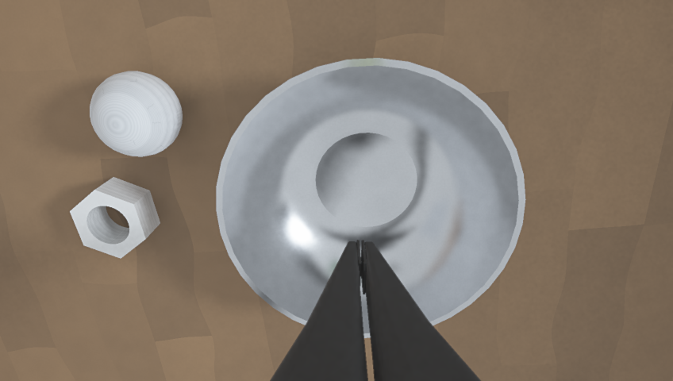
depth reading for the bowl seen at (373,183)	247 mm
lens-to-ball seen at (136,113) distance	200 mm
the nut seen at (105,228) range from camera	260 mm
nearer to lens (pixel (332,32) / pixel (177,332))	pixel (332,32)
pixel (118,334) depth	304 mm
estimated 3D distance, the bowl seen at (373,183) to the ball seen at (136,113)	128 mm
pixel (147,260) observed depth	279 mm
